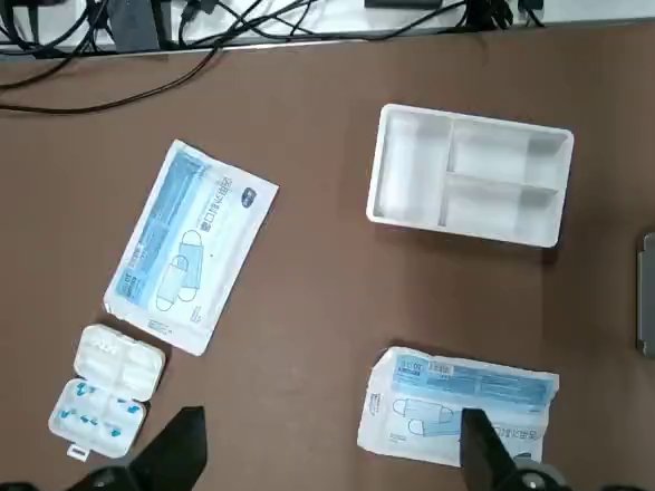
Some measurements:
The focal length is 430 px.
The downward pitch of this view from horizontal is 85°.
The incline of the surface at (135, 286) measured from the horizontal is 3°.
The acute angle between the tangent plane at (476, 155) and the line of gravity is 89°.
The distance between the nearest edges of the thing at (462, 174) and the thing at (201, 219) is 4.7 inches.
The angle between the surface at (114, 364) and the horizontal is 3°.
